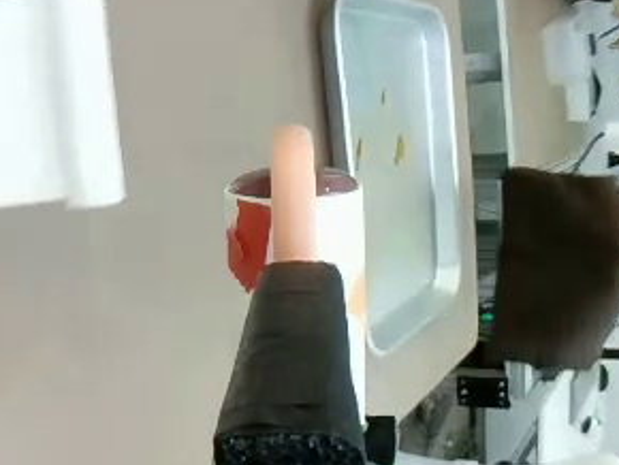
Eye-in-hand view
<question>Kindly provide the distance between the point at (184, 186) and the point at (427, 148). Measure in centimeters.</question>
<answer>~46.8cm</answer>
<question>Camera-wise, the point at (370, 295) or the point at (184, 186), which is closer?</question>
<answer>Looks like the point at (184, 186).</answer>
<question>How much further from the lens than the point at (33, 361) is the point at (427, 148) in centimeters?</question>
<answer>52.0cm more distance.</answer>
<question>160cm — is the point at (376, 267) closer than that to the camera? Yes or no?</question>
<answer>Yes.</answer>
